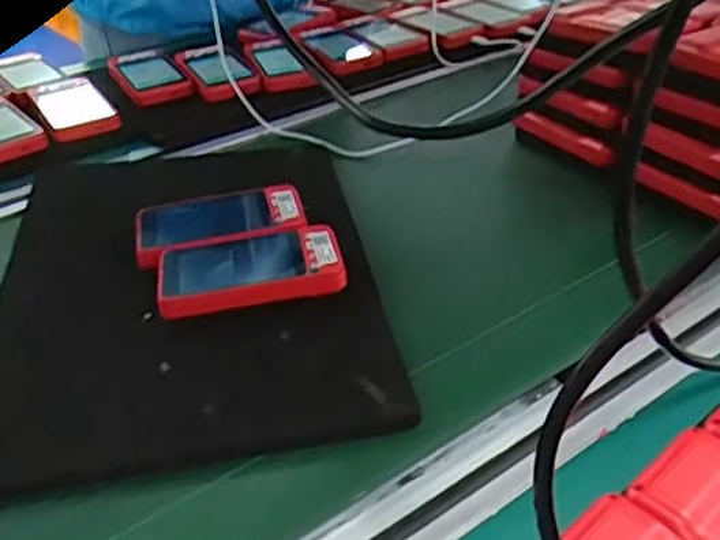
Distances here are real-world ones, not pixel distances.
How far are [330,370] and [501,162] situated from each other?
1.063 feet

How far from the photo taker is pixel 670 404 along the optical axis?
0.417 meters

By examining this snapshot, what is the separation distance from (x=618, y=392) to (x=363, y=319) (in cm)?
15.5

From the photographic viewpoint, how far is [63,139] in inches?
28.56

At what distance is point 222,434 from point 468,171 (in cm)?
35.8

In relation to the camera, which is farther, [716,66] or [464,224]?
[464,224]

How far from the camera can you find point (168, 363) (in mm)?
453

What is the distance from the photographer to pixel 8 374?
45.5 centimetres

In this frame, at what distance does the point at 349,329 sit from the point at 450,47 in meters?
0.550

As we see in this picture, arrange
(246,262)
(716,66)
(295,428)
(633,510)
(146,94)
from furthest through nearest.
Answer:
1. (146,94)
2. (716,66)
3. (246,262)
4. (295,428)
5. (633,510)

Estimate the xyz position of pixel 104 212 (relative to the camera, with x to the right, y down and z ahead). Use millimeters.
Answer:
(-203, -46, 606)

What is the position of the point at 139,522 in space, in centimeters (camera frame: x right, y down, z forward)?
(-10.9, 12.5, 37.8)

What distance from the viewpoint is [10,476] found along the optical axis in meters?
0.399

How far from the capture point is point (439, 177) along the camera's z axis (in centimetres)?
67.7

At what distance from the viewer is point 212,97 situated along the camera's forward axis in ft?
2.660

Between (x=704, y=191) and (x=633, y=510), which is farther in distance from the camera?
(x=704, y=191)

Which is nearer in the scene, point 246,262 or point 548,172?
point 246,262

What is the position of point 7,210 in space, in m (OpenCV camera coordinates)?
(-0.289, -0.049, 0.627)

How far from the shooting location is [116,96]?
2.684ft

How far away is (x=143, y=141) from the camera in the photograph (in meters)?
0.738

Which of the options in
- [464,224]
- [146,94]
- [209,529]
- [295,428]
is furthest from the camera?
[146,94]

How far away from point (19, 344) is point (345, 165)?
0.329 meters

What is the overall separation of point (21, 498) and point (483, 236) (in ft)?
1.297
